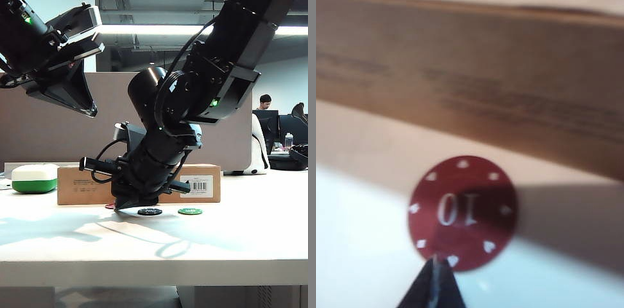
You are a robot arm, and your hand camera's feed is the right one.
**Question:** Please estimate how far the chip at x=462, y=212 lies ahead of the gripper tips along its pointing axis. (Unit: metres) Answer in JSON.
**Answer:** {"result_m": 0.019}

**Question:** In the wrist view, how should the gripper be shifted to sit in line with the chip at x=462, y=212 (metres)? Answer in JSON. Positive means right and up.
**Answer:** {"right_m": 0.006, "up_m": 0.000}

